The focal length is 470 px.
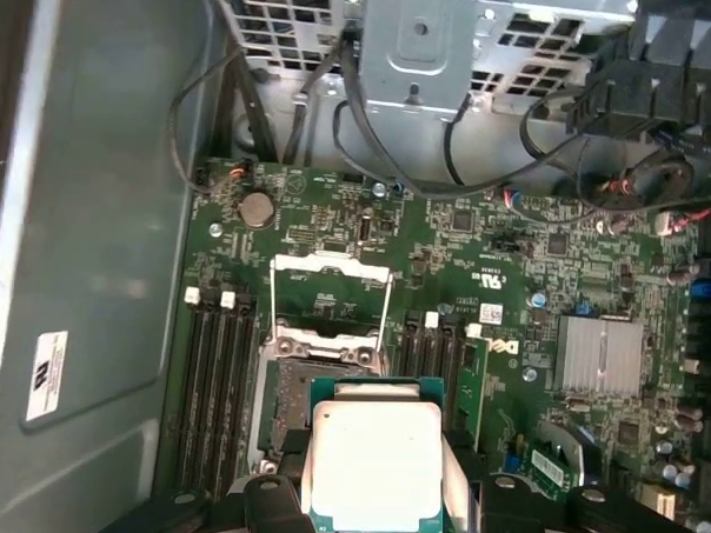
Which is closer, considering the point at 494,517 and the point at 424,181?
the point at 494,517

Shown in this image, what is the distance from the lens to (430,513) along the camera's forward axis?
0.154m

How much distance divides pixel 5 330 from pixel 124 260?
0.287 ft

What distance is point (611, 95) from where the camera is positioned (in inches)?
8.19

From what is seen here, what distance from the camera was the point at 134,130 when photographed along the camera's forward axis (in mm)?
208

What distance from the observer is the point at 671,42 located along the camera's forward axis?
0.206m

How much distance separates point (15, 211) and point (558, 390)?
0.272m

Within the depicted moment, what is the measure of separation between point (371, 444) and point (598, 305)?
19.0cm

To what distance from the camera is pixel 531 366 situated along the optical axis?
0.274 m

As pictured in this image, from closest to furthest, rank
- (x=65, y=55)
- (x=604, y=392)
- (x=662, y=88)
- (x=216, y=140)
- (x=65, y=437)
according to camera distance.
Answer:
(x=65, y=55), (x=65, y=437), (x=662, y=88), (x=604, y=392), (x=216, y=140)

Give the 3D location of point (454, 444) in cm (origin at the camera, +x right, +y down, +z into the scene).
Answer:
(3.0, 5.3, 13.9)

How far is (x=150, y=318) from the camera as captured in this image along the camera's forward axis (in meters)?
0.247

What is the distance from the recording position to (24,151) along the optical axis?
0.130 meters

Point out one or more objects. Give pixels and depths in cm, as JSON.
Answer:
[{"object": "cpu cover", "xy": [330, 287], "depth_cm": 27.7}, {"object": "finned heatsink", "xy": [600, 353], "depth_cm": 26.6}]

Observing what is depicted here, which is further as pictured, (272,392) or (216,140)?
(216,140)

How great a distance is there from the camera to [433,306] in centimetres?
27.6

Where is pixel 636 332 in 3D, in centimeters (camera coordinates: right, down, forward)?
(16.1, 3.8, 26.7)

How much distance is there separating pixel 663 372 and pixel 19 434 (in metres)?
0.318
